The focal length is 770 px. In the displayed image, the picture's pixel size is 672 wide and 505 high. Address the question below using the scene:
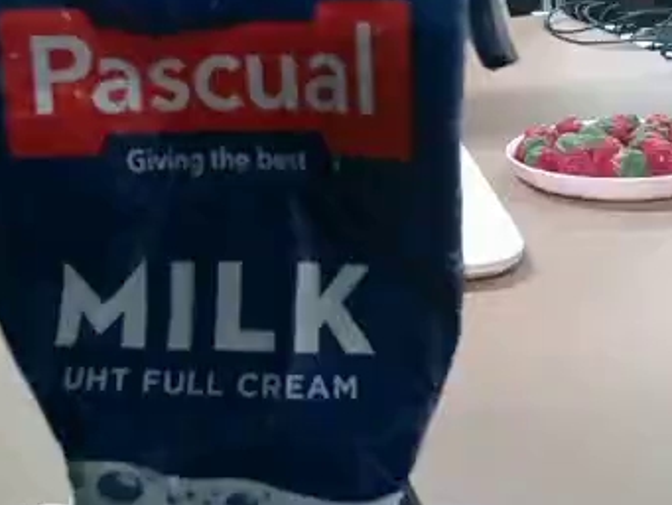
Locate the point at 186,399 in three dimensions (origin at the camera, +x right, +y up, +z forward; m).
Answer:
(-0.019, -0.018, 0.097)

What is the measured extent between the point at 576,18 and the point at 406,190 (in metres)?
1.638

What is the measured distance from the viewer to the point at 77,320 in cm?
9.6

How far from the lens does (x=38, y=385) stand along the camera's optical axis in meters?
0.097

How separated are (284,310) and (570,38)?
54.19 inches

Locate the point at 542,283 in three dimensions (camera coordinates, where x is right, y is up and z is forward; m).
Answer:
(0.127, -0.018, 0.476)

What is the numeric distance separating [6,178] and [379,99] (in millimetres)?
47

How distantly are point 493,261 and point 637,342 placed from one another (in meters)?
0.109

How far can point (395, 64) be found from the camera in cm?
8.6

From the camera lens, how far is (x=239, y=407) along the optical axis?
0.096 m

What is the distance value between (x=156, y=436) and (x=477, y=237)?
44.3 cm

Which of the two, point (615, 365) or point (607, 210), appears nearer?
point (615, 365)

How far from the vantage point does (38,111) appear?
9.0cm

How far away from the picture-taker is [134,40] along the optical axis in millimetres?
87

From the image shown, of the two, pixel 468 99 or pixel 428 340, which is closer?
pixel 428 340

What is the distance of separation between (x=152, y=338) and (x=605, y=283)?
0.416m

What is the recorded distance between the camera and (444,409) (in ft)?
1.205

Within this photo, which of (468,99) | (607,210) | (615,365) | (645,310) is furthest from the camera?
(468,99)

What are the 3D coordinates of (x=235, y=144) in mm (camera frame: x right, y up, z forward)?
(-12, 13, 92)

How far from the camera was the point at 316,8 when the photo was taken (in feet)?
0.280

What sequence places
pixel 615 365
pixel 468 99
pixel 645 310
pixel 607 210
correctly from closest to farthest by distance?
pixel 615 365
pixel 645 310
pixel 607 210
pixel 468 99

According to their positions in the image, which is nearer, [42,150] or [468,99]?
[42,150]

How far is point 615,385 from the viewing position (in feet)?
1.217
